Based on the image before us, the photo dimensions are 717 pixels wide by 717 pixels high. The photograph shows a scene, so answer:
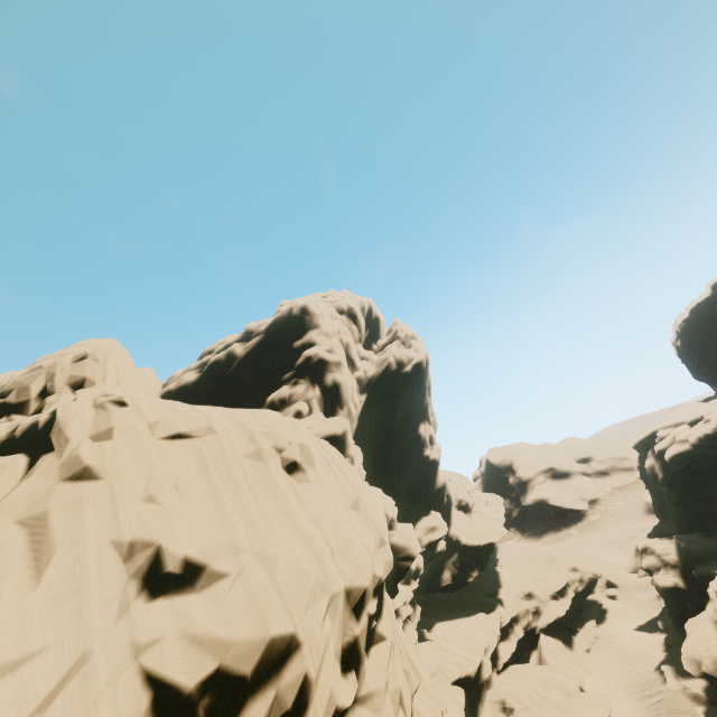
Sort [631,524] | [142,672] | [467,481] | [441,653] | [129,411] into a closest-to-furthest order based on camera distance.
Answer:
[142,672]
[129,411]
[441,653]
[467,481]
[631,524]

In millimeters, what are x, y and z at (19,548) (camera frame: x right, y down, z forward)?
(-7119, 3989, 7531)

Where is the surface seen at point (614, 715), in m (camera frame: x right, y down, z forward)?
(21.86, 30.47, 30.61)

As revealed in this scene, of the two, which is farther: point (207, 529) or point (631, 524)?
point (631, 524)

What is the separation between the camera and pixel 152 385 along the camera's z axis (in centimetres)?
2995

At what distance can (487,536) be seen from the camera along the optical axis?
148 feet

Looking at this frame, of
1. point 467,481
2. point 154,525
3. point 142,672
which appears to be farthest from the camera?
point 467,481

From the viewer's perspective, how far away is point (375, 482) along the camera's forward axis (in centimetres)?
3881

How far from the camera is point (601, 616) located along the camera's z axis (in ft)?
148

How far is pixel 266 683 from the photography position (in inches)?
313

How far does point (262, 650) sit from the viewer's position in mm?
8125

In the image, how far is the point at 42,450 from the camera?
1161cm

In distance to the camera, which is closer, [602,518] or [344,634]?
[344,634]

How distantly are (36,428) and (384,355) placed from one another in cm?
3108

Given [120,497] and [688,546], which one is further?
[688,546]

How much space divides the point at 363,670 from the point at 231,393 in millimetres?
23225

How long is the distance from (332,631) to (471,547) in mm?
40975

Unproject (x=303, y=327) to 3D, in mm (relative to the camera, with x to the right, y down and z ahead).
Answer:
(-5211, -2895, 33688)

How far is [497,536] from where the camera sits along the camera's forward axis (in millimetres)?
45094

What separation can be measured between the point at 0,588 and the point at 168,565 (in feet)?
9.75

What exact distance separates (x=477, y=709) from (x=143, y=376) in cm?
3875

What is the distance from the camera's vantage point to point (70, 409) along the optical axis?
1305 centimetres

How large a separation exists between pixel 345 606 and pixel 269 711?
9.91ft
